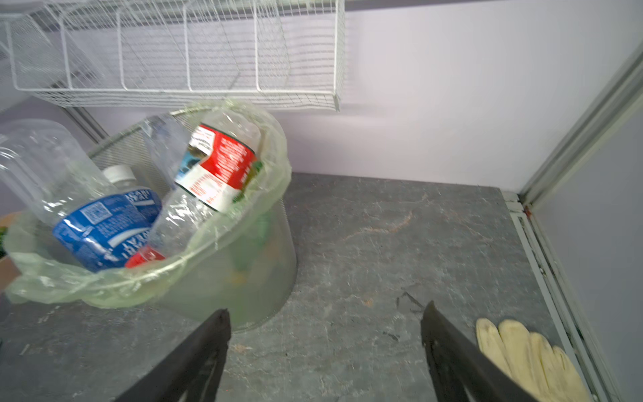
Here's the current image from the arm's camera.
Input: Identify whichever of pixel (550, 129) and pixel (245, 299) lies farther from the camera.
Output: pixel (550, 129)
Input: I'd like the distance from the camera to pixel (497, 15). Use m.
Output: 0.340 m
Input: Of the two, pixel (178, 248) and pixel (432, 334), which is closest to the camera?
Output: pixel (432, 334)
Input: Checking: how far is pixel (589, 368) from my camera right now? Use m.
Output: 0.365 m
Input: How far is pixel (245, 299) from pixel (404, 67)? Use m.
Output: 0.457 m
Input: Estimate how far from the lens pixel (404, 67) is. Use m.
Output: 0.421 m
